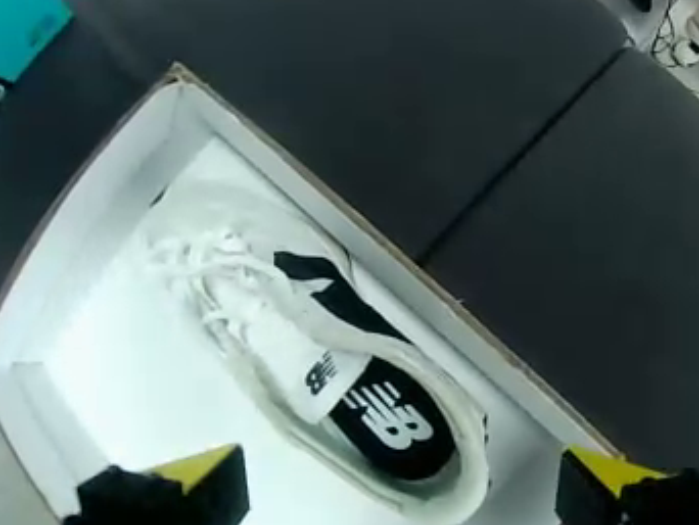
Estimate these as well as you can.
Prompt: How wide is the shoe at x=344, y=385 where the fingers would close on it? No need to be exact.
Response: 85mm

